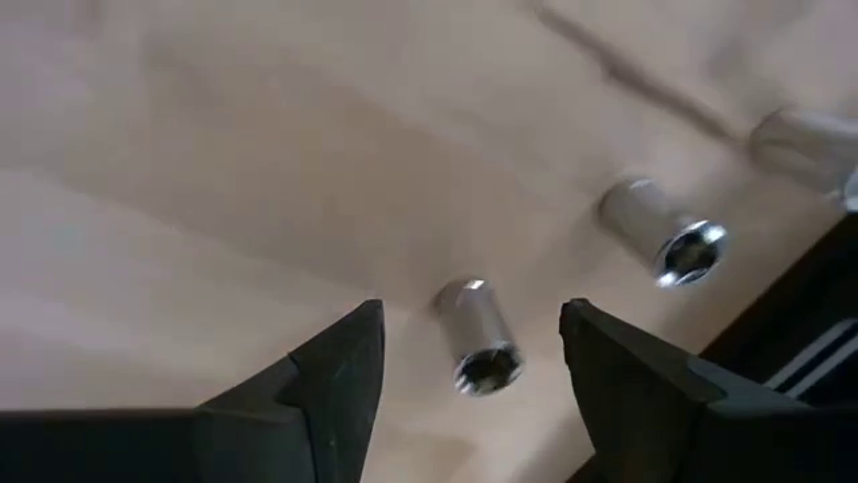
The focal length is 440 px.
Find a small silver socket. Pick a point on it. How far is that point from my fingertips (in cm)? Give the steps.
Where the fingertips would meet: pixel (478, 317), depth ≈ 10.9 cm
Small silver socket: pixel (472, 337), depth ≈ 11.0 cm
Forward = object depth − fingertip depth = 11.0 − 10.9 = 0.1 cm
Right of the fingertips ≈ -0.1 cm
Down from the fingertips ≈ 0.5 cm
Total distance = √(forward² + right² + down²) = √(0.1² + (-0.1)² + 0.5²) = 0.5 cm
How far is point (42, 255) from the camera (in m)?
0.10
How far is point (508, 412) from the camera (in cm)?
16.0
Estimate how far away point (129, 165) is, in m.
0.09
